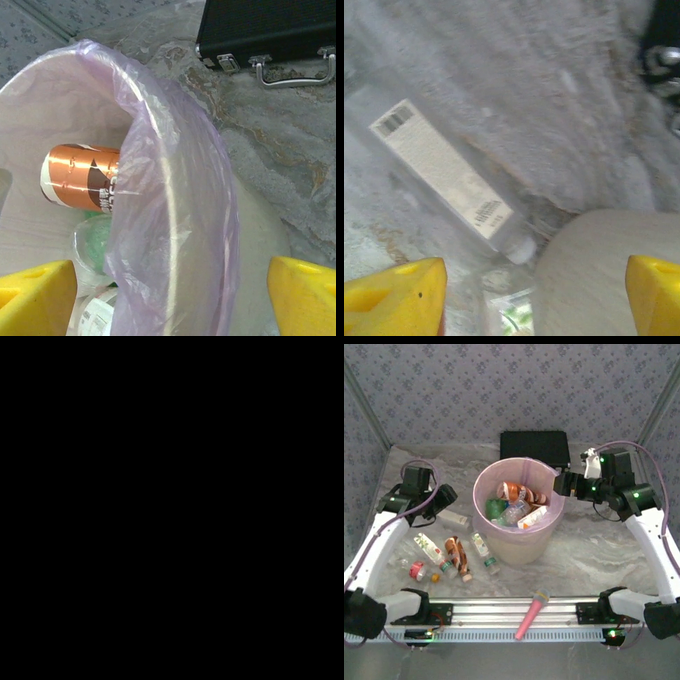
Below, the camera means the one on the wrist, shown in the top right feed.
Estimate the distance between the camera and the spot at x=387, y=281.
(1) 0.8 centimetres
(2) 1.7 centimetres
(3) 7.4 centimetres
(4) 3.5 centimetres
3
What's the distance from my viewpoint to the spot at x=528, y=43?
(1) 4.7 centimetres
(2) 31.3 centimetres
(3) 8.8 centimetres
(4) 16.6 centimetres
2
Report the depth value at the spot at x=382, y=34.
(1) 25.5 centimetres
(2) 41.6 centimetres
1
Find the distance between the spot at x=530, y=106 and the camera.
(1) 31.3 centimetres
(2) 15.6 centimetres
1
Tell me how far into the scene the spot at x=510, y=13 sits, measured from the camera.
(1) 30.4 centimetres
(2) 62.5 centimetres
1
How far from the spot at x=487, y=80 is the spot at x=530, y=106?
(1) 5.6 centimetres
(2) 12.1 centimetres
1
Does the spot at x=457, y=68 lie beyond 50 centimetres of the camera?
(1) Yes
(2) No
2
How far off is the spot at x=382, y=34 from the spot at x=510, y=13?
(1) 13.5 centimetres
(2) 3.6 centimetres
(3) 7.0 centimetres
1
